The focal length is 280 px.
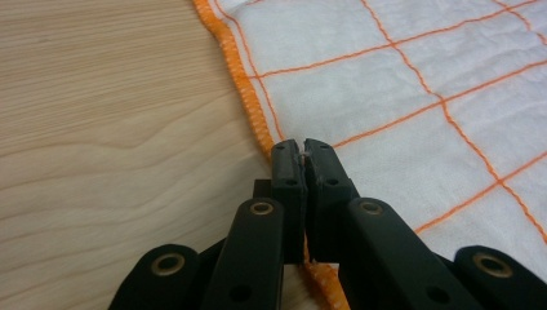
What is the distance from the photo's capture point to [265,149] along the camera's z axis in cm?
11.6

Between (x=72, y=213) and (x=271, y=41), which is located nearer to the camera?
(x=72, y=213)

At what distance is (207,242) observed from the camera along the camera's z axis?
0.101m

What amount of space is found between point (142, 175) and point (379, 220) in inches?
3.44

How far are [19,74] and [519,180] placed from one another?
0.747ft

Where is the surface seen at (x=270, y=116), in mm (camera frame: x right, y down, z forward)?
(-1, -15, 113)

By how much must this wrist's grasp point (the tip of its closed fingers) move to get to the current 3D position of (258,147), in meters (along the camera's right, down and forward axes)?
(-0.016, -0.011, 0.005)

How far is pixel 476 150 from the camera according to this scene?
0.429 ft

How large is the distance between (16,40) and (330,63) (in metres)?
0.149

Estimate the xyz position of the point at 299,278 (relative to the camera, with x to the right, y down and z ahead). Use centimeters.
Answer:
(0.8, 3.7, 8.5)

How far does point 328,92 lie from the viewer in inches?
5.06

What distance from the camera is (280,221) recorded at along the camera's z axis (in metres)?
0.068

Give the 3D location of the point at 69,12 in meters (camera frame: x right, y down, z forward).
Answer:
(-0.104, -0.072, 0.141)

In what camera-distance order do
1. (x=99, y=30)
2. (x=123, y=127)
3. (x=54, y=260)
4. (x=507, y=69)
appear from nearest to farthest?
(x=54, y=260)
(x=123, y=127)
(x=99, y=30)
(x=507, y=69)

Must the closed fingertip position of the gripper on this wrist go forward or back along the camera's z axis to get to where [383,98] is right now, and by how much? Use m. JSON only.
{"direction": "forward", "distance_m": 0.025}

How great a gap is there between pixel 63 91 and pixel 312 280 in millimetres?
128

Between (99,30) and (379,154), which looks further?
(99,30)

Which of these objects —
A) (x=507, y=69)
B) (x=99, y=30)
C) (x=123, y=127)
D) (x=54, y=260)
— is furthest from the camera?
(x=507, y=69)

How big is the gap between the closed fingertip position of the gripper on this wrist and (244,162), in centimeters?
2.2

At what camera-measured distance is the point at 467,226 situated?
0.100 metres

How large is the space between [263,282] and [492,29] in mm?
211

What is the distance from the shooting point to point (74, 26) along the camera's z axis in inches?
5.40

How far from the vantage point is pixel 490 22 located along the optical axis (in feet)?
0.579

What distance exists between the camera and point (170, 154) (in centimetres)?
11.4

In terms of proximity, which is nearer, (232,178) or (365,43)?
(232,178)

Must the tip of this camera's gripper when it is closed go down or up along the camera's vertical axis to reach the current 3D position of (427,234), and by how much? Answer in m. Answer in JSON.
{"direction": "down", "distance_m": 0.020}
